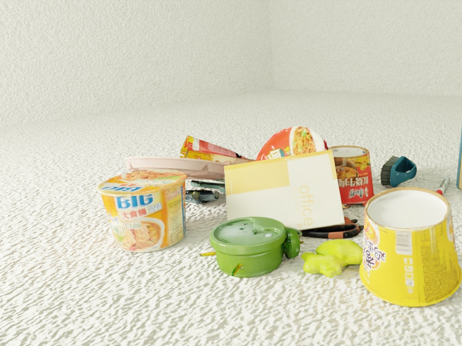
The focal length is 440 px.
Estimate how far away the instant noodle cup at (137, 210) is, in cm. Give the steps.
Opposite edges: (97, 190), (184, 190)
True size across the line of sight ≈ 15.4 cm
Size in pixels = 184 - 97 = 87 px
Distance = focal length × true size / size in pixels = 440 × 15.4 / 87 = 77.9 cm
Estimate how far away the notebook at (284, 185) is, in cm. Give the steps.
Opposite edges: (225, 203), (339, 186)
True size across the line of sight ≈ 20.6 cm
Size in pixels = √((339 - 225)² + (203 - 186)²) = 115 px
Distance = focal length × true size / size in pixels = 440 × 20.6 / 115 = 78.8 cm
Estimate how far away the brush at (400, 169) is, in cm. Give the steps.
Opposite edges: (380, 171), (416, 171)
True size across the line of sight ≈ 8.5 cm
Size in pixels = 416 - 380 = 36 px
Distance = focal length × true size / size in pixels = 440 × 8.5 / 36 = 103.9 cm
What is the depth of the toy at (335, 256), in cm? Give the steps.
Opposite edges: (305, 271), (358, 244)
True size across the line of sight ≈ 9.0 cm
Size in pixels = √((358 - 305)² + (271 - 244)²) = 59 px
Distance = focal length × true size / size in pixels = 440 × 9.0 / 59 = 67.1 cm
